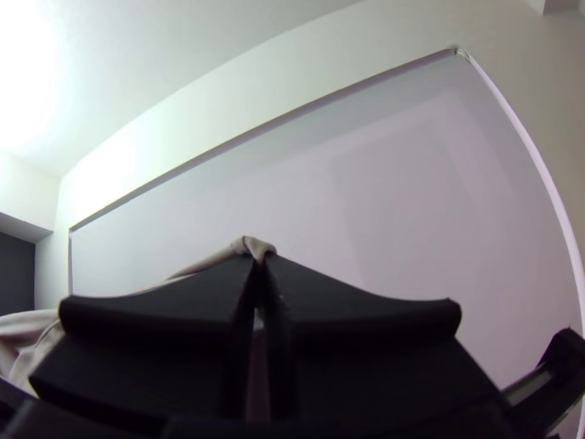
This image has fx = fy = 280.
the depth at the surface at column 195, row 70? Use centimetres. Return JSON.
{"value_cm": 97.4}

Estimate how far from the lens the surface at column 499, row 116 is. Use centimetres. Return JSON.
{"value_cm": 62.3}

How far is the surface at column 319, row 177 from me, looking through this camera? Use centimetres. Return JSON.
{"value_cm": 76.7}

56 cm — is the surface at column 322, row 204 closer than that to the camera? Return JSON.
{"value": false}

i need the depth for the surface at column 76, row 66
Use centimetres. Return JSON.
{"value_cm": 76.7}

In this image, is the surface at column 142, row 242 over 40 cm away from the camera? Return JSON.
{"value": true}

